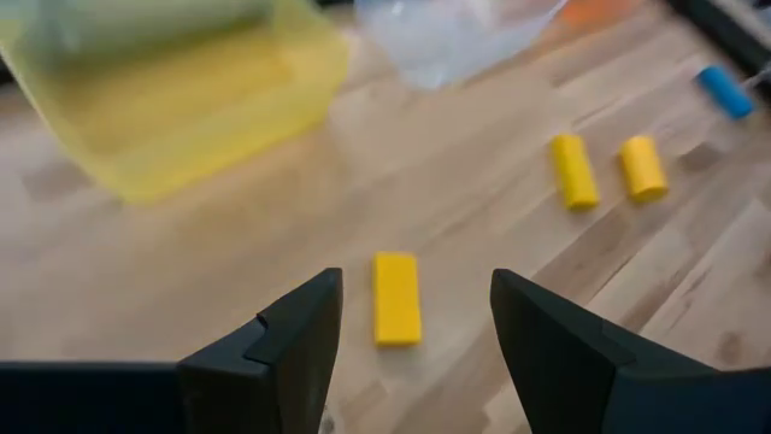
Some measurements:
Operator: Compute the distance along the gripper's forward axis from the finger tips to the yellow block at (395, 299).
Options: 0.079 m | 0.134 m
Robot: 0.134 m
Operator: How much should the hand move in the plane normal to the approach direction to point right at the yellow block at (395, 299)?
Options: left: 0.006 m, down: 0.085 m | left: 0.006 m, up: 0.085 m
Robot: left: 0.006 m, down: 0.085 m
